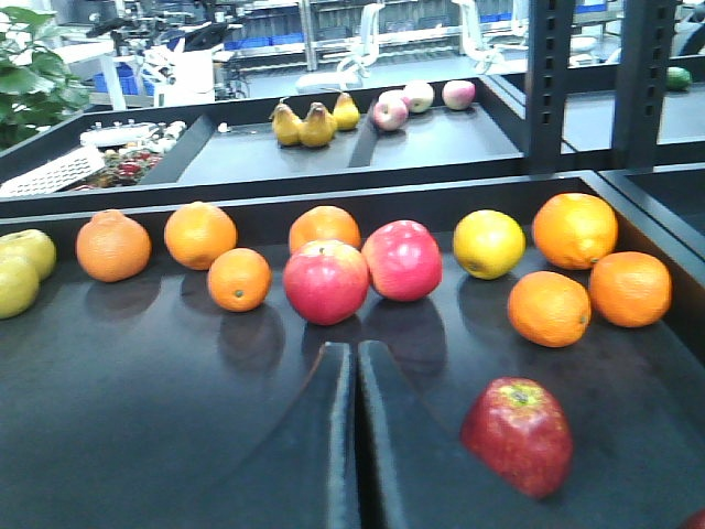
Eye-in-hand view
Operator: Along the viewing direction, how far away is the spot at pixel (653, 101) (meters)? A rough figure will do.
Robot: Around 0.74 m.
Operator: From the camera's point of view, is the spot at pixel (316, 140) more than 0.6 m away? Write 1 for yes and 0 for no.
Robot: 1
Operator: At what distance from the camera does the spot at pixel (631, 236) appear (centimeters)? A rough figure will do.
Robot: Around 62 cm.
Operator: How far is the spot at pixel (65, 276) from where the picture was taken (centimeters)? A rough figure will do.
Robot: Around 80 cm.
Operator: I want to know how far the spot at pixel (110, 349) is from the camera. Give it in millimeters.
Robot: Around 612 mm.
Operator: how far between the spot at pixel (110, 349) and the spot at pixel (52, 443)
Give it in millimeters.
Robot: Around 138 mm.
